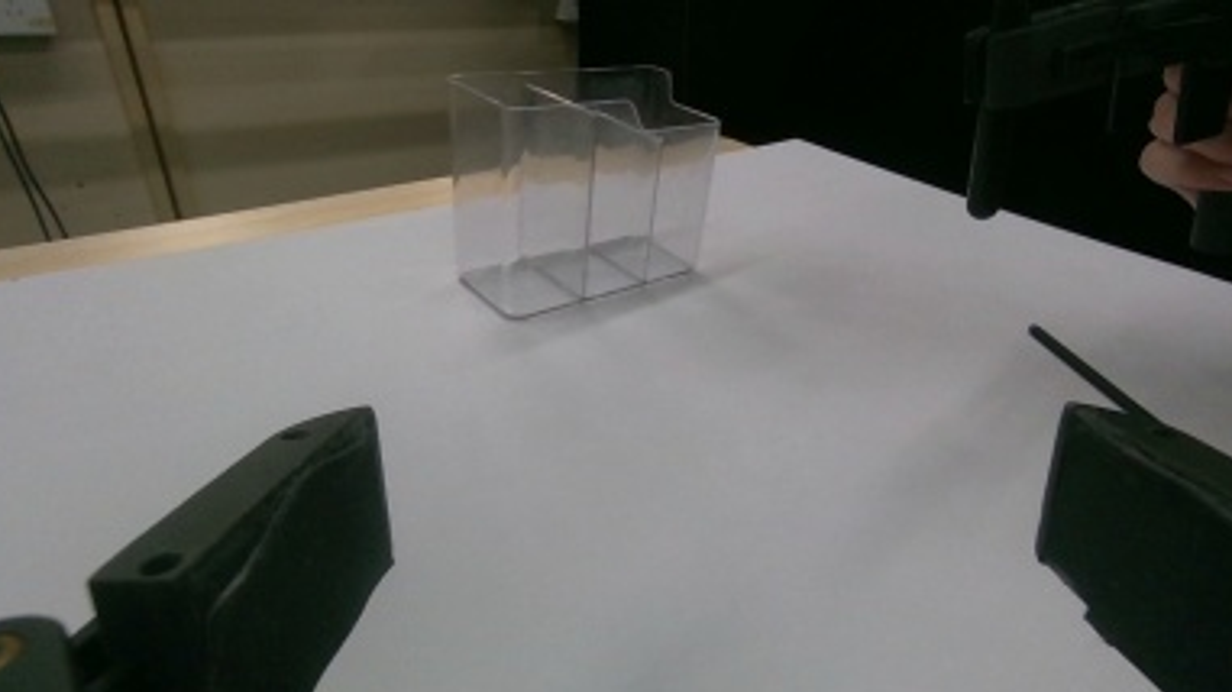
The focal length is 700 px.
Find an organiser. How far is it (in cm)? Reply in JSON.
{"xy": [586, 153], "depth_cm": 31.6}
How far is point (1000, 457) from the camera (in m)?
0.29
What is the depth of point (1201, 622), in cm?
6.8
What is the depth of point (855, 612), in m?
0.22
